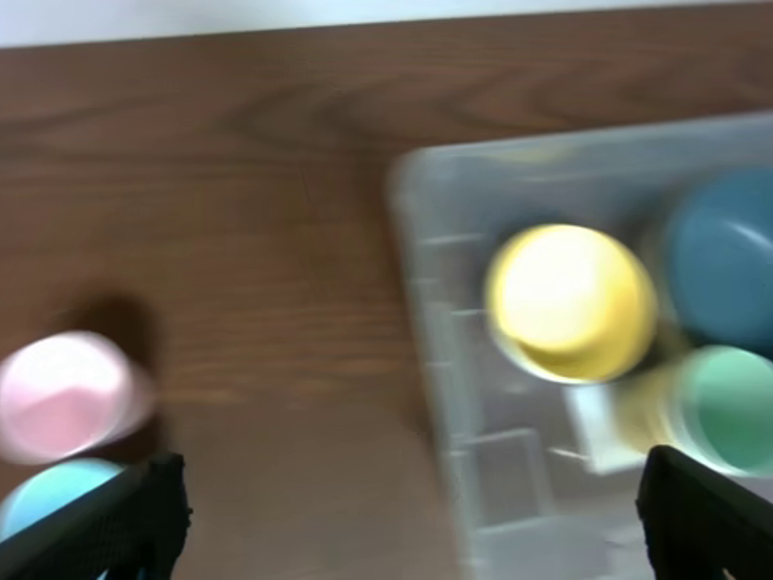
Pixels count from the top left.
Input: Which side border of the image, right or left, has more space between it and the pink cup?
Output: Right.
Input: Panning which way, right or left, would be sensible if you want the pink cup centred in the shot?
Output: Left.
